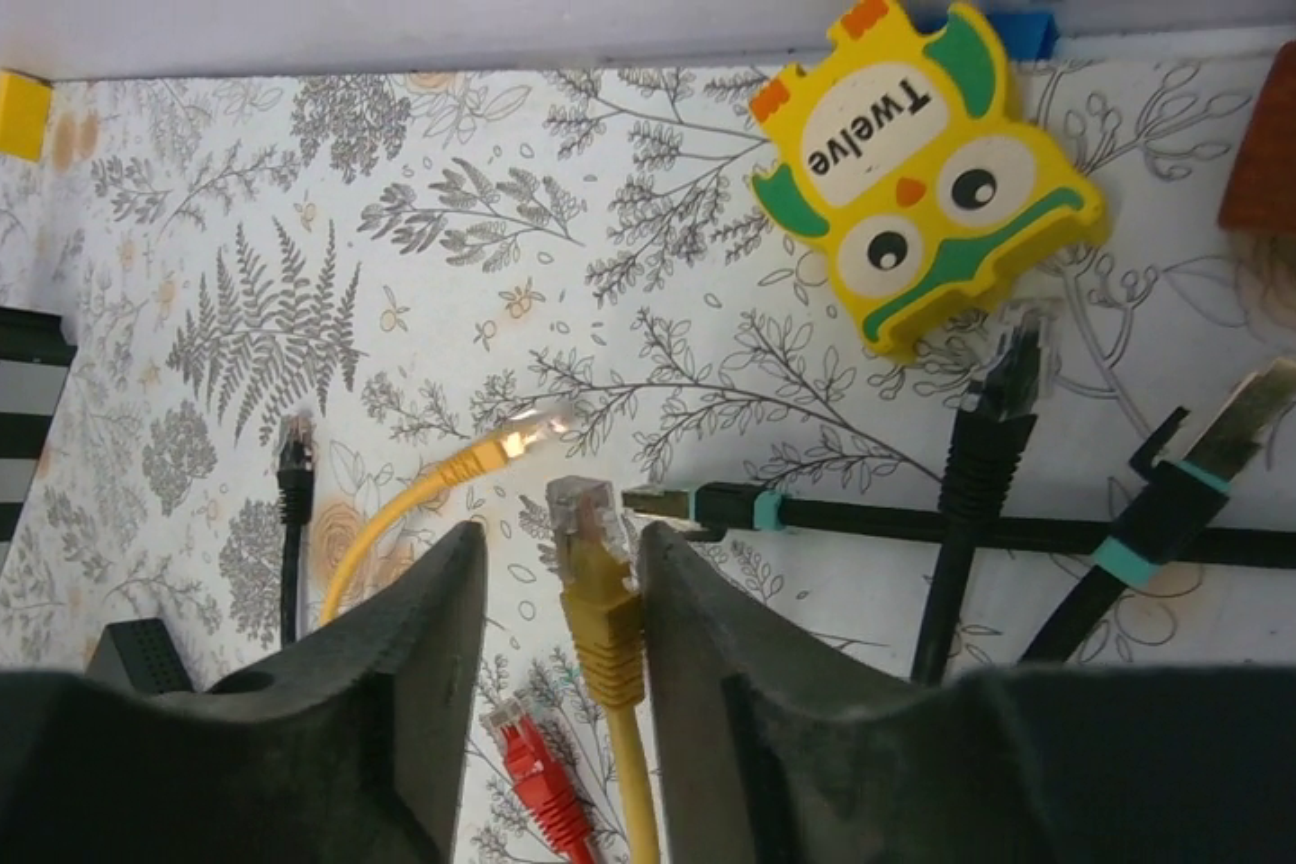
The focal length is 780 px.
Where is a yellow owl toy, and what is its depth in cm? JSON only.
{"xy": [920, 171], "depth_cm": 15.5}
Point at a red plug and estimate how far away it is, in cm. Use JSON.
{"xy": [542, 774], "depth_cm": 21.9}
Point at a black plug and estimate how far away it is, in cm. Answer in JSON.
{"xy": [294, 450], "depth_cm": 30.7}
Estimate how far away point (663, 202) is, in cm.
21.5
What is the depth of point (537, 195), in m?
0.244
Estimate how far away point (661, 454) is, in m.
0.212
